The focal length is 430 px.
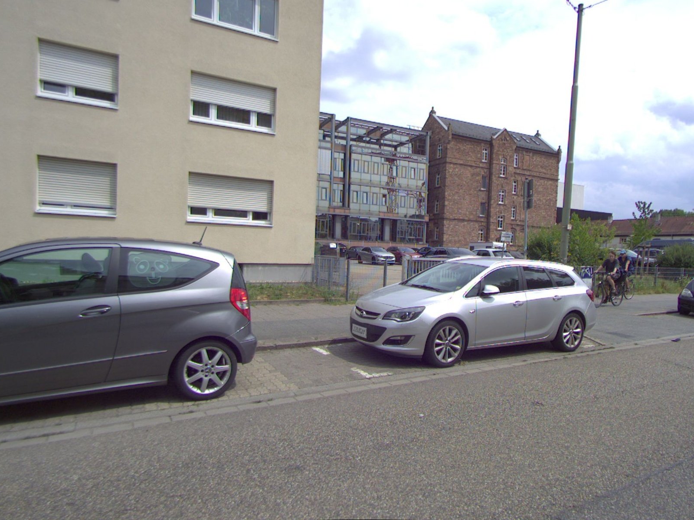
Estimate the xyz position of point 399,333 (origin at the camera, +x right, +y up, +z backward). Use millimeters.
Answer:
(719, -961, -5727)

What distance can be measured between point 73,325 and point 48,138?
9509 mm

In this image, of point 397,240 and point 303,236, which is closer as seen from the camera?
point 303,236

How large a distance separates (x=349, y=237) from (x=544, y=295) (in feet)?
157

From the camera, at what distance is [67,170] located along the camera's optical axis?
11.4 metres

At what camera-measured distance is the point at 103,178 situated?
38.4 feet

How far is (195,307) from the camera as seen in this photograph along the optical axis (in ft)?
14.5

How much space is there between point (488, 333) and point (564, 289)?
185 cm

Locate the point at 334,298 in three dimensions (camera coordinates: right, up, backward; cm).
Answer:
(-31, -99, -1133)

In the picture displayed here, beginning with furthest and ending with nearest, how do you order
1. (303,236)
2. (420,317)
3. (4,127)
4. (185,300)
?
(303,236) > (4,127) > (420,317) > (185,300)

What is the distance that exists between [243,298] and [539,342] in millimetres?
5422

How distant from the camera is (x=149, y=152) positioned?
39.4ft

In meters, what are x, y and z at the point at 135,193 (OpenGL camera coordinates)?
(-5.76, 1.73, -11.95)

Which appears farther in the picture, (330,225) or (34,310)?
(330,225)

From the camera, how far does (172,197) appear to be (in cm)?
1232

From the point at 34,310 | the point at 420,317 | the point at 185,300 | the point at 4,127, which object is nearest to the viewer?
the point at 34,310

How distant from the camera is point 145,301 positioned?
13.7 ft

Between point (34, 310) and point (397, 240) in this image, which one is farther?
point (397, 240)

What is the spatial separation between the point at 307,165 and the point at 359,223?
41015 millimetres

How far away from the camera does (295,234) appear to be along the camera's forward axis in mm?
13863

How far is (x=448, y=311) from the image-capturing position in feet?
19.3

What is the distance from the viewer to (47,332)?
12.3 ft

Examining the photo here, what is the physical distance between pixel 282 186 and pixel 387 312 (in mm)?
8594
